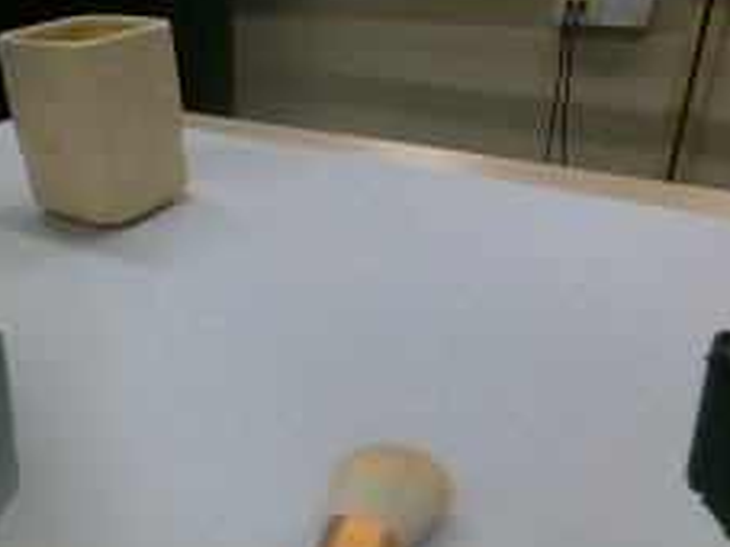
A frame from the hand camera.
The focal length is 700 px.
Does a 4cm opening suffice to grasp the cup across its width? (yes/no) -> No.
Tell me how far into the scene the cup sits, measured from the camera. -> Approximately 36.9cm.
